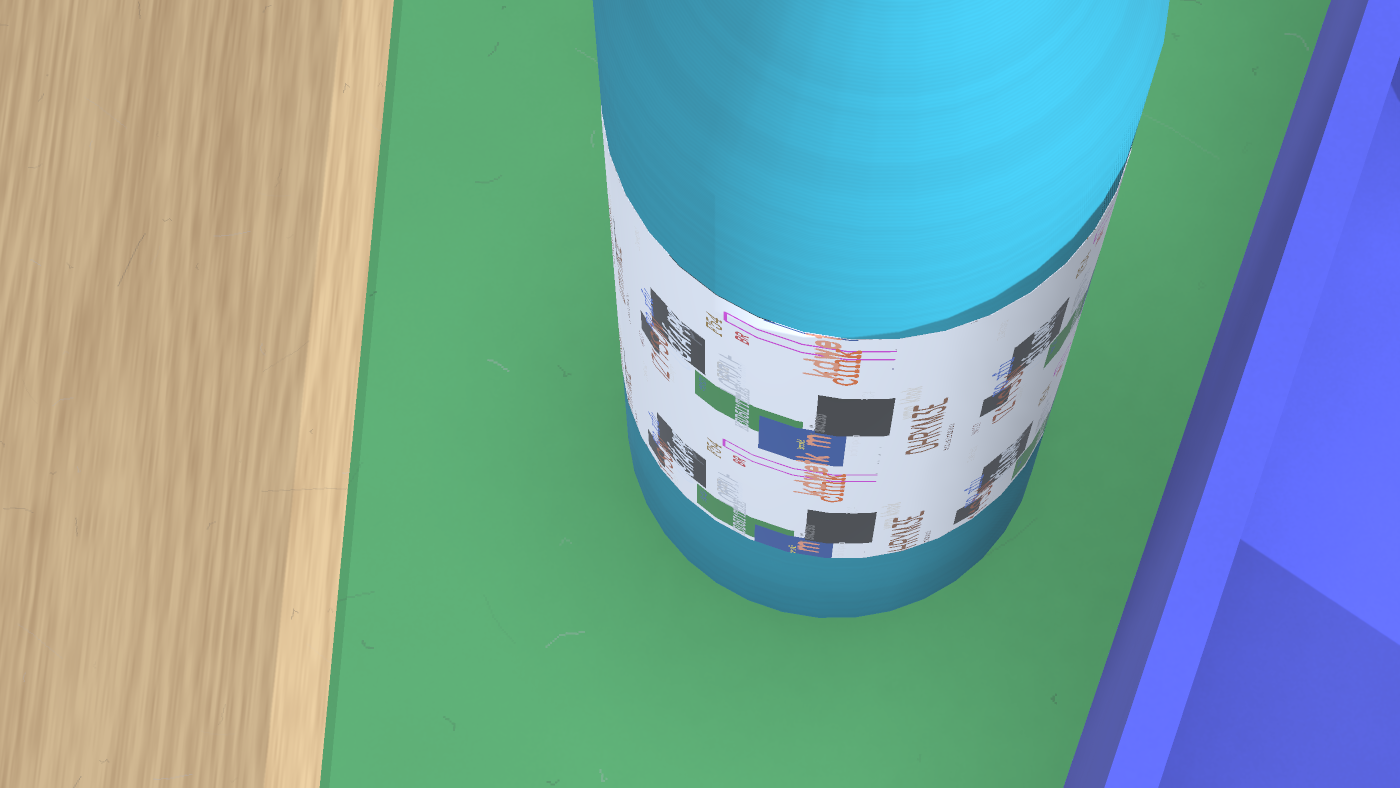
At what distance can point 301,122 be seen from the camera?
4.413 feet

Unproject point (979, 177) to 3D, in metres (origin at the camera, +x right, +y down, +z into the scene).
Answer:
(0.035, -0.027, 0.412)

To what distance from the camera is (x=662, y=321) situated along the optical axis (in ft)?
1.598

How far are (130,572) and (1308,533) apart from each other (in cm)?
76.6

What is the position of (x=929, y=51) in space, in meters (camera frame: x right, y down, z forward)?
(0.028, -0.041, 0.394)

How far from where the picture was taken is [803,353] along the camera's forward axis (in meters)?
0.461

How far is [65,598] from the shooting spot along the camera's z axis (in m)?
1.281

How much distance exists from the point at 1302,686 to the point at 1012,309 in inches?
6.25

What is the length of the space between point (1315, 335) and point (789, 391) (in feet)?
0.542

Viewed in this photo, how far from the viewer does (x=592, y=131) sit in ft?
2.052

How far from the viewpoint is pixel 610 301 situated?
0.614 metres

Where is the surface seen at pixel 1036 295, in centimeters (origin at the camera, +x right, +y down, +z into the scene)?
(4.7, -1.4, 45.8)

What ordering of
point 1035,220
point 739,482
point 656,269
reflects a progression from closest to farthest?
point 1035,220 < point 656,269 < point 739,482

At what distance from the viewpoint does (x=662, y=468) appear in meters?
0.561

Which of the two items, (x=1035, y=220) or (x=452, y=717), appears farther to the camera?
(x=452, y=717)

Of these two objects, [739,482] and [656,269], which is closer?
[656,269]

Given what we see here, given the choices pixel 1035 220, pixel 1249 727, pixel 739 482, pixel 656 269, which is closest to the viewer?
pixel 1035 220

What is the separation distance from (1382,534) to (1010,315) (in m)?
0.163

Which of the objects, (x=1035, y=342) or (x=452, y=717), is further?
(x=452, y=717)

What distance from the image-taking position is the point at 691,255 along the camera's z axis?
44.8cm

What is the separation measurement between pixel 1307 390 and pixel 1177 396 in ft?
0.078

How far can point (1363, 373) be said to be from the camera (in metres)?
0.606

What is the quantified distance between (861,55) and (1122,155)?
0.059m
